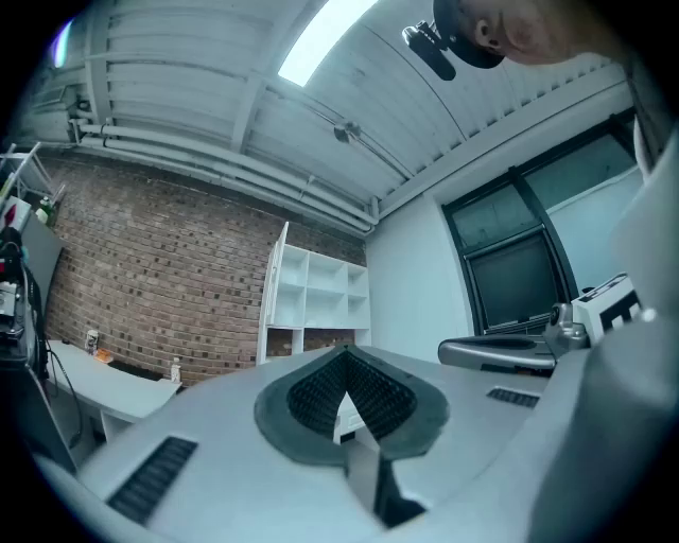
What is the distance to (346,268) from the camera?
5.124 feet

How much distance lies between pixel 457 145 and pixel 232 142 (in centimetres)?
220.7

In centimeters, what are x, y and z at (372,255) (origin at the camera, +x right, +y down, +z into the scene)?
(42.4, -19.7, 215.6)

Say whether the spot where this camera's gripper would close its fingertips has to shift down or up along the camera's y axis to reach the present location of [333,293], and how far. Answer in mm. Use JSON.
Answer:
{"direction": "down", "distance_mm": 163}

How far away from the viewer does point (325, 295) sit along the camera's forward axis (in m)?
1.508

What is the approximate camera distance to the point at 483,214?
1.387 metres

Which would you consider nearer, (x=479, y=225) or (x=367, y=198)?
(x=479, y=225)

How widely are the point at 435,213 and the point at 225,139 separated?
2315 millimetres

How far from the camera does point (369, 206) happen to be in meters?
2.142

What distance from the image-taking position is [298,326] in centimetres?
112.5

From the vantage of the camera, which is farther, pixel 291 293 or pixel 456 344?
pixel 291 293

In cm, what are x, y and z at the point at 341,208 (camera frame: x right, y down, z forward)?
(-1.0, -73.0, 183.6)

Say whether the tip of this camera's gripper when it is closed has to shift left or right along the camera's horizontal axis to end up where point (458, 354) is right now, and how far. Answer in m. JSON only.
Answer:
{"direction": "right", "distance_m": 0.090}

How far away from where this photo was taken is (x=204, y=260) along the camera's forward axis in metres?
1.079

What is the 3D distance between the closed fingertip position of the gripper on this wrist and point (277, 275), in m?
0.838

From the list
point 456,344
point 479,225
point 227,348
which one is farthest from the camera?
point 479,225

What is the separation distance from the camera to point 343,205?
1.643m

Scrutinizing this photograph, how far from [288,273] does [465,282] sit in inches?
65.97

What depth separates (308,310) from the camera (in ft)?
4.734

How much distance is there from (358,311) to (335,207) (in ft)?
3.911

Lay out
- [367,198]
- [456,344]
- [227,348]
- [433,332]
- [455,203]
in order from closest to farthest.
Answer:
[456,344]
[227,348]
[433,332]
[455,203]
[367,198]

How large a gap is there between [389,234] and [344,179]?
894 millimetres

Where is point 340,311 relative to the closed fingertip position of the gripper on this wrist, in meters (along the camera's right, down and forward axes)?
(-0.025, 0.336, 1.346)

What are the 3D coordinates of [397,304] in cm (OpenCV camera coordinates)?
(60.1, 38.6, 166.3)

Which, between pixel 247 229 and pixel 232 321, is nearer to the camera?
pixel 232 321

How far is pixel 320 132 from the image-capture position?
1.232 metres

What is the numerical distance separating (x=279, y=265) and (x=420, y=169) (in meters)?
1.842
